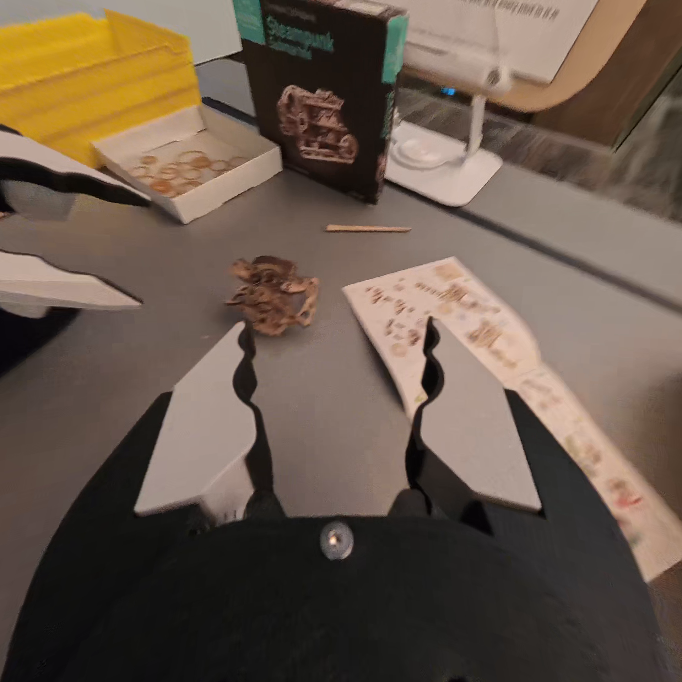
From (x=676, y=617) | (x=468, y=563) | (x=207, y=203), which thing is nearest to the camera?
(x=468, y=563)

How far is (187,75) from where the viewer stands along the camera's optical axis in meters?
0.421

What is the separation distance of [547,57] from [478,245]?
0.166m

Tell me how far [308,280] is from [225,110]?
1.559 ft

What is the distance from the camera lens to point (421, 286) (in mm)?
310

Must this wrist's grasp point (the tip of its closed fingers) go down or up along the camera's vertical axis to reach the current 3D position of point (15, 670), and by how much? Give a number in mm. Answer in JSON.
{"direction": "down", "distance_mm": 60}

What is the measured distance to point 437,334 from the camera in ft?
0.379

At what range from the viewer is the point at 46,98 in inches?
12.81

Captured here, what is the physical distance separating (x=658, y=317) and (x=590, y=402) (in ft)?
0.492

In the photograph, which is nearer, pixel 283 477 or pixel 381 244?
pixel 283 477

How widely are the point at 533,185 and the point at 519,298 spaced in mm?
235

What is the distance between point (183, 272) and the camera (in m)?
0.315

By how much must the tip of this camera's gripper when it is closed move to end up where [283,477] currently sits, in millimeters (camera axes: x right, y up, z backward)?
(-41, -115, -61)

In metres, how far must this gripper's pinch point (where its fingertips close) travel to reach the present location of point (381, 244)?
0.225

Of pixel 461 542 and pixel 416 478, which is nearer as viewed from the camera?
pixel 461 542

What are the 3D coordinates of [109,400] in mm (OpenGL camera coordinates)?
(-194, -50, -239)

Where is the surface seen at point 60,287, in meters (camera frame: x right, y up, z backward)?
(-0.149, 0.028, -0.152)

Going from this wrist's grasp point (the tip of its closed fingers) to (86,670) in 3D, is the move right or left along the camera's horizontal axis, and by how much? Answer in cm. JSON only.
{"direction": "left", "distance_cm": 3.2}

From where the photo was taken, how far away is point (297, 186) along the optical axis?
402mm

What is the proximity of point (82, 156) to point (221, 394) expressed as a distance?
0.499 metres

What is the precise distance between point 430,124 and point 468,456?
2.685 m

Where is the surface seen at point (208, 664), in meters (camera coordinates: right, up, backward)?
(-0.018, -0.043, -0.038)

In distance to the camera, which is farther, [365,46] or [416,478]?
[365,46]

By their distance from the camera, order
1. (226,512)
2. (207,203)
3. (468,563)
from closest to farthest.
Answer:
(468,563), (226,512), (207,203)

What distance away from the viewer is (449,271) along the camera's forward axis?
1.062 feet

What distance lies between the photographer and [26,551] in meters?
0.187

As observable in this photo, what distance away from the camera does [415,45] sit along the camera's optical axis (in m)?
0.294
